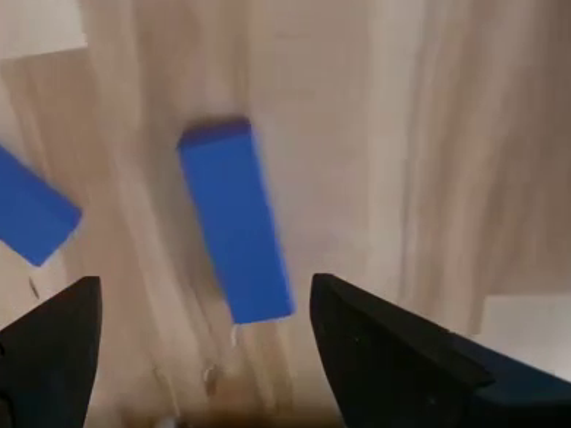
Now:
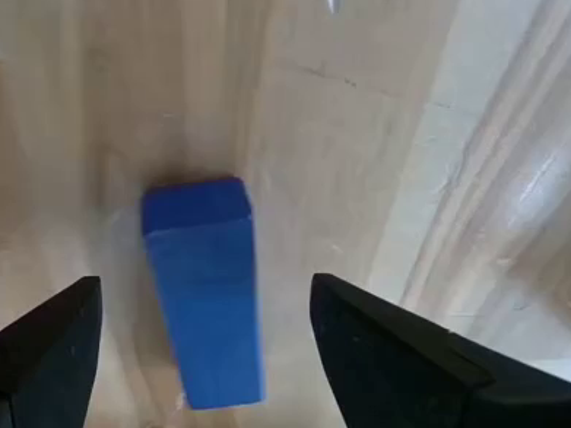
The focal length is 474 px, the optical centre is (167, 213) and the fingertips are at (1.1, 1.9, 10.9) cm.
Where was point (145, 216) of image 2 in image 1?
[183, 153]
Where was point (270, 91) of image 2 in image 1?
[258, 57]
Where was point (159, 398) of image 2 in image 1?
[217, 335]
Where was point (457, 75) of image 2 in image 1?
[390, 28]
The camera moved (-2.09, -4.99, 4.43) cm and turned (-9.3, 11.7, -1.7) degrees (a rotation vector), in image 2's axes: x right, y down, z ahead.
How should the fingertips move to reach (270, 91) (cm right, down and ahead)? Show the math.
In image 1: (258, 57)
Lens distortion: small
Corrected for the turn = (258, 57) rotated by (9.3, -11.7, 1.7) degrees = (169, -28)
Shift in y = -28 - 91 = -119 px
Pixels from centre = -28 - 213 = -241 px
Depth = (focal length × move down - pixels from centre × move ahead) / shift = (474 × (-4.99) - (-241) × 4.43) / (-119) = (-2365.26 - (-1067.63)) / (-119) = -1297.63 / (-119) = 10.9 cm
Right of the camera = (x - centre x) × depth / focal length = (270 - 167) × 10.9 / 474 = 2.4 cm
Down from the camera = (y - centre y) × depth / focal length = (91 - 213) × 10.9 / 474 = -2.8 cm
From the fingertips = (right, down, depth) - fingertips = (2.4, -2.8, 10.9) - (1.1, 1.9, 10.9) = (1.3, -4.7, 0.0) cm
Is that point where the fingertips would close? no
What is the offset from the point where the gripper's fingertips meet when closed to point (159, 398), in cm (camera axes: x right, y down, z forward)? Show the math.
In image 1: (217, 335)
Lens distortion: small
Corrected for the turn = (217, 335) rotated by (9.3, -11.7, 1.7) degrees = (117, 255)
Shift in y = 255 - 398 = -143 px
Pixels from centre = 255 - 213 = 42 px
Depth = (focal length × move down - pixels from centre × move ahead) / shift = (474 × (-4.99) - 42 × 4.43) / (-143) = (-2365.26 - 186.06) / (-143) = -2551.32 / (-143) = 17.8 cm
Right of the camera = (x - centre x) × depth / focal length = (159 - 167) × 17.8 / 474 = -0.3 cm
Down from the camera = (y - centre y) × depth / focal length = (398 - 213) × 17.8 / 474 = 6.9 cm
From the fingertips = (right, down, depth) - fingertips = (-0.3, 6.9, 17.8) - (1.1, 1.9, 10.9) = (-1.4, 5.0, 6.9) cm
Is that point where the fingertips would close? no
